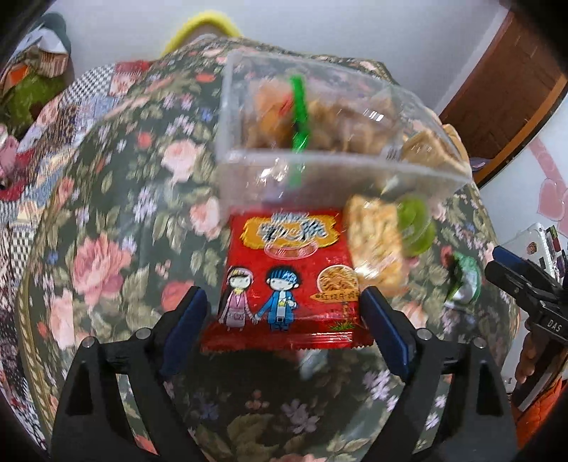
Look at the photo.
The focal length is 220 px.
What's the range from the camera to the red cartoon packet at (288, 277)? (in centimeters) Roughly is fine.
about 12 cm
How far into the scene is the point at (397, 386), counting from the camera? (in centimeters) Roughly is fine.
about 12 cm
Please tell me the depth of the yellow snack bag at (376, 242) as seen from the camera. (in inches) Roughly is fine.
about 6 in
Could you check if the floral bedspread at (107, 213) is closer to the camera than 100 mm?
no
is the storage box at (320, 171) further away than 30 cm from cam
no
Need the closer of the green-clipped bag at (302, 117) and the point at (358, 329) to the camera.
the point at (358, 329)
